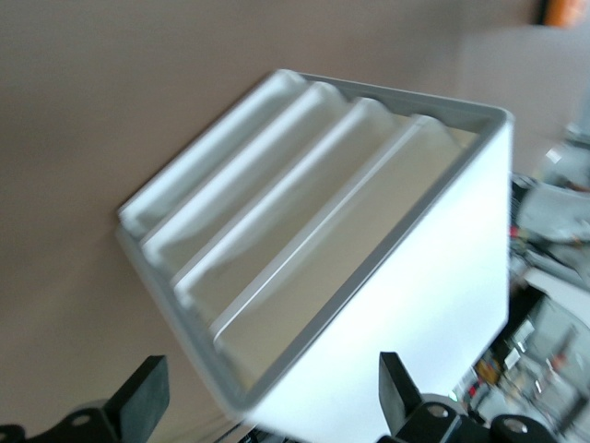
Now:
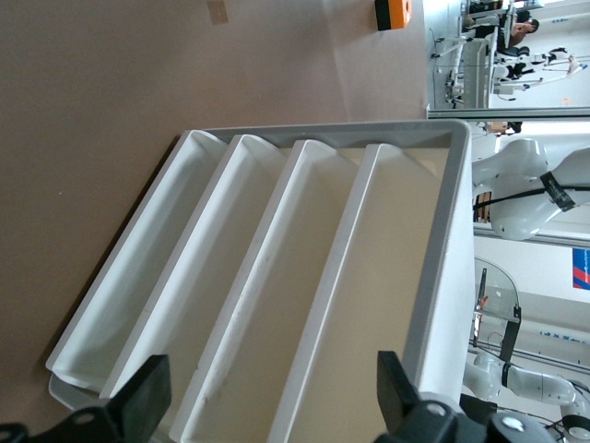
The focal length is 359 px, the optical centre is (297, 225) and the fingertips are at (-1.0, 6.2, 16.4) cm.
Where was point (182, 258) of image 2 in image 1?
[232, 165]
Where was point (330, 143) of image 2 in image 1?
[387, 105]
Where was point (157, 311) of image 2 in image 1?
[197, 199]
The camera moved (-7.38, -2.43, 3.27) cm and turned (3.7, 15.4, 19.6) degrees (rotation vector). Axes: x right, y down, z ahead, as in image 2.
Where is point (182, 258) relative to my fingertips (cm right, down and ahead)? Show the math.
Same point in image 1: (232, 165)
Lens distortion: small
Without the rotation = (232, 165) rotated by (-3.7, -15.4, -19.6) degrees = (113, 229)
Disparity in x = 113 - 182 = -69 px
Pixels from centre = 113 - 297 = -184 px
Depth = (focal length · move right - pixels from centre · move ahead) / disparity = (359 · (-7.38) - (-184) · 3.27) / (-69) = (-2649.42 - (-601.68)) / (-69) = -2047.74 / (-69) = 29.7 cm
Right of the camera = (x - centre x) · depth / focal length = (182 - 297) · 29.7 / 359 = -9.5 cm
Down from the camera = (y - centre y) · depth / focal length = (258 - 225) · 29.7 / 359 = 2.7 cm
Offset = (right, down, depth) - fingertips = (-9.5, 2.7, 29.7) - (-1.0, 6.2, 16.4) = (-8.5, -3.5, 13.3) cm
Between the fingers? no
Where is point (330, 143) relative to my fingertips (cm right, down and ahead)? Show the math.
Same point in image 1: (387, 105)
Lens distortion: small
Without the rotation = (387, 105) rotated by (-3.7, -15.4, -19.6) degrees = (250, 125)
Disparity in x = 250 - 330 = -80 px
Pixels from centre = 250 - 297 = -47 px
Depth = (focal length · move right - pixels from centre · move ahead) / disparity = (359 · (-7.38) - (-47) · 3.27) / (-80) = (-2649.42 - (-153.69)) / (-80) = -2495.73 / (-80) = 31.2 cm
Right of the camera = (x - centre x) · depth / focal length = (330 - 297) · 31.2 / 359 = 2.9 cm
Down from the camera = (y - centre y) · depth / focal length = (143 - 225) · 31.2 / 359 = -7.1 cm
Offset = (right, down, depth) - fingertips = (2.9, -7.1, 31.2) - (-1.0, 6.2, 16.4) = (3.9, -13.3, 14.8) cm
Between the fingers? no
